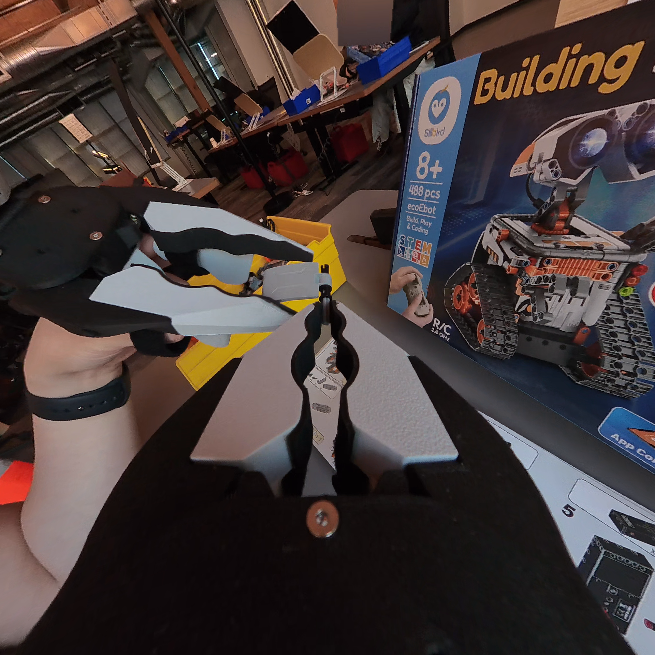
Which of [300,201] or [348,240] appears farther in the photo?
[300,201]

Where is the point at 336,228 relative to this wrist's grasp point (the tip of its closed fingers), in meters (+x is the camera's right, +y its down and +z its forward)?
(0.022, -0.212, 0.470)

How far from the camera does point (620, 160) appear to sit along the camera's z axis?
0.472 ft

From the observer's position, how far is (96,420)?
228 mm

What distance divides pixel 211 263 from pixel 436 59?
309.0 centimetres

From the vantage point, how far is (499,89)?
0.185m

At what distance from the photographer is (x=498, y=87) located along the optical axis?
0.185 m

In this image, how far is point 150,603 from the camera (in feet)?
0.134

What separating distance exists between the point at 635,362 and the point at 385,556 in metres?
0.199

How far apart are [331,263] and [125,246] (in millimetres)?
303

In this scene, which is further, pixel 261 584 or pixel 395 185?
pixel 395 185

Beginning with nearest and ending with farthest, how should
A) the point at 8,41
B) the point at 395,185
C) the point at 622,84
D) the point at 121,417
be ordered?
the point at 622,84 < the point at 121,417 < the point at 395,185 < the point at 8,41

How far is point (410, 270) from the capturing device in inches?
11.64

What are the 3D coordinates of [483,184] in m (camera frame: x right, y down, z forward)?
(0.118, -0.109, 0.208)

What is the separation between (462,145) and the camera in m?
0.216

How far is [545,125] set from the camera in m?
0.168

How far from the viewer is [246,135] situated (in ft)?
9.812

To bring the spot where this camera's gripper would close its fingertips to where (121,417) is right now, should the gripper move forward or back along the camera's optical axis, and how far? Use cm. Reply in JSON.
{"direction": "forward", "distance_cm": 9.3}

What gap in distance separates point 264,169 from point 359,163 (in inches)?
61.26

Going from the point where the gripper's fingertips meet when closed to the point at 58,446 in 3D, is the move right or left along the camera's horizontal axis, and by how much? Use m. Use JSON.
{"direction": "left", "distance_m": 0.215}

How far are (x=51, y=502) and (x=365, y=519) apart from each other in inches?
12.73

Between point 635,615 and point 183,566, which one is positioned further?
point 635,615

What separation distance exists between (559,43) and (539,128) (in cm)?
3.9

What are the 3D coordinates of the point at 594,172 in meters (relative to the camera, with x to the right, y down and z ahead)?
(0.149, -0.087, 0.153)

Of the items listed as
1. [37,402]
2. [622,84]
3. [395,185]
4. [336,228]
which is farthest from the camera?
[395,185]

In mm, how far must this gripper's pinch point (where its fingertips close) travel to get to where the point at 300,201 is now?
3231

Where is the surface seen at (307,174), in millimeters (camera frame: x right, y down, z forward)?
(-265, -2071, 3711)
